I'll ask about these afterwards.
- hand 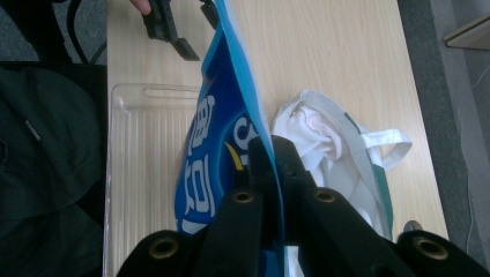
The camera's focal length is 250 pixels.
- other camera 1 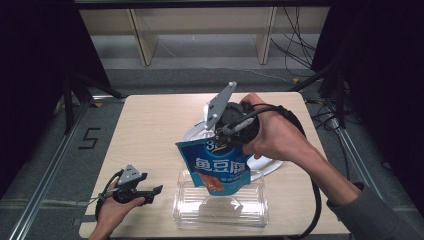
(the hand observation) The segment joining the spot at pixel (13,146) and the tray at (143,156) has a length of 17 cm.
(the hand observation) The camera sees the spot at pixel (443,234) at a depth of 48 cm.
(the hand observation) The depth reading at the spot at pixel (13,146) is 34 cm.
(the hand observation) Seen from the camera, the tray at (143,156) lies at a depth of 37 cm.
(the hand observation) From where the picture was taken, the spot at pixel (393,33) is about 53 cm away.
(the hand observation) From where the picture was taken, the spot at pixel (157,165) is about 37 cm away.
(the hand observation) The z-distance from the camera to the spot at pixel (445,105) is 122 cm.
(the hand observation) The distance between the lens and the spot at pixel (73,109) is 41 cm.
